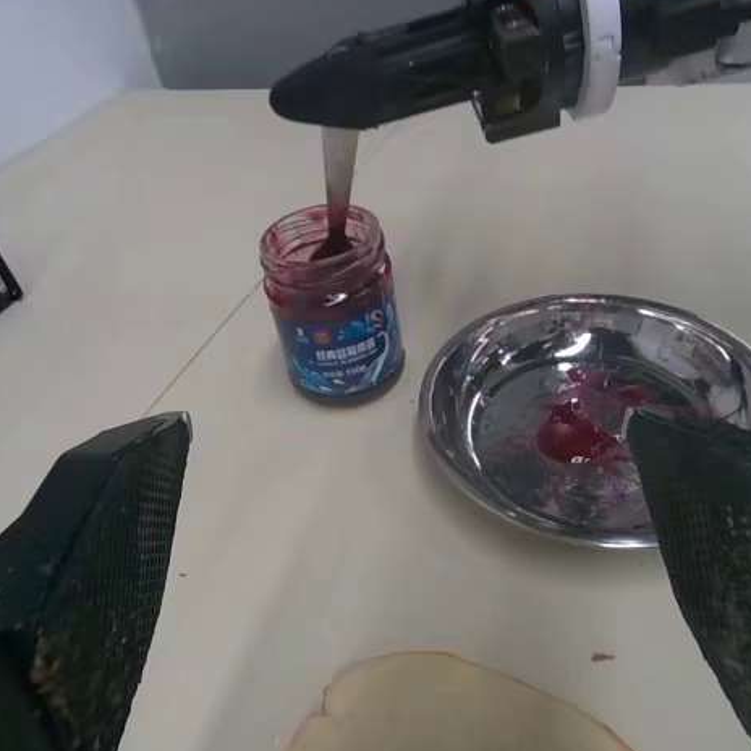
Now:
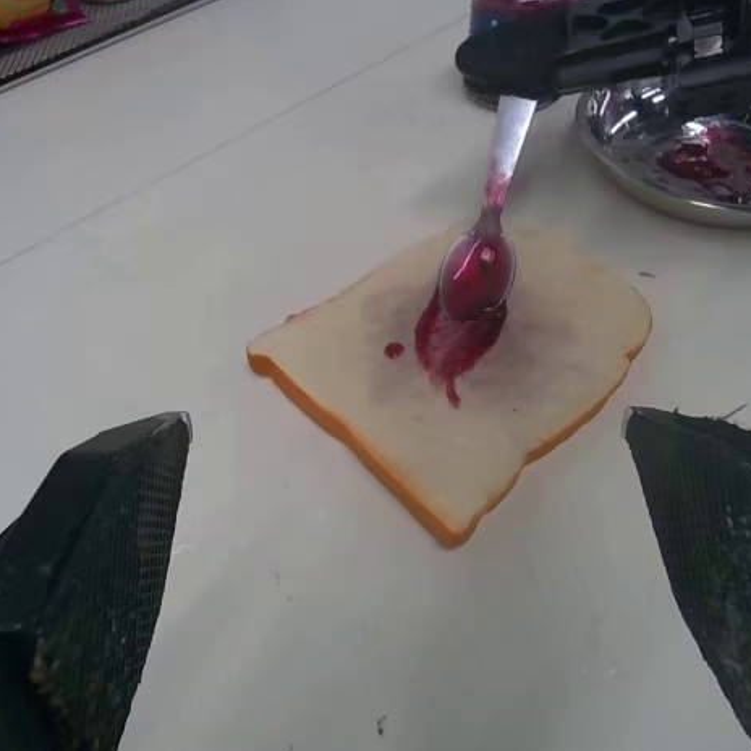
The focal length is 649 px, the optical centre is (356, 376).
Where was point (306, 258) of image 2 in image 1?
out of view
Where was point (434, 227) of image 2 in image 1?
[319, 647]
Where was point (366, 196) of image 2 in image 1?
[214, 620]
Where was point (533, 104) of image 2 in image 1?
moved
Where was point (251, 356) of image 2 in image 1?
out of view
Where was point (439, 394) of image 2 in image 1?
out of view
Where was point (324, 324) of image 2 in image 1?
out of view
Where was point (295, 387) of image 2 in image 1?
out of view
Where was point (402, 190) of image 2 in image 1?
[259, 590]
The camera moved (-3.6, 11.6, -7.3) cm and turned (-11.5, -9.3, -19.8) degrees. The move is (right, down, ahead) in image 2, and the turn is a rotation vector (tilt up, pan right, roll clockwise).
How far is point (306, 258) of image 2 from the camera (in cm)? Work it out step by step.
Same point in image 1: out of view, so can't triangulate
Estimated depth ≈ 29.9 cm
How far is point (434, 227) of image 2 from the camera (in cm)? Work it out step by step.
Same point in image 1: (319, 647)
Lens distortion: small
Without the rotation = (319, 647) rotated by (11.5, 9.3, 19.8) degrees = (359, 496)
Shift in y = 496 - 227 = 269 px
Pixels from centre = 496 - 376 = 120 px
Depth = (focal length * move down - pixels from centre * move ahead) / shift = (649 * 11.6 - 120 * (-7.3)) / 269 = (7528.4 - (-876)) / 269 = 8404.4 / 269 = 31.2 cm
